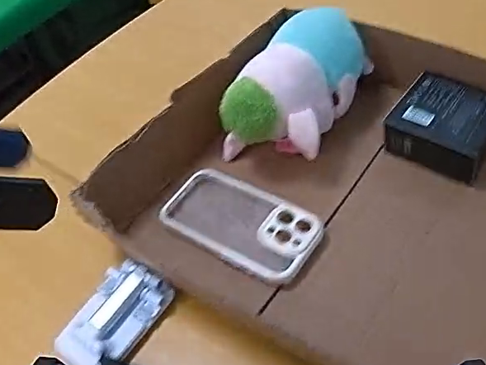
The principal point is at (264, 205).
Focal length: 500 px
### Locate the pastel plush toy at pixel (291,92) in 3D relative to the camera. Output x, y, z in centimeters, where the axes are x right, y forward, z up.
(2.8, 45.9, 12.0)

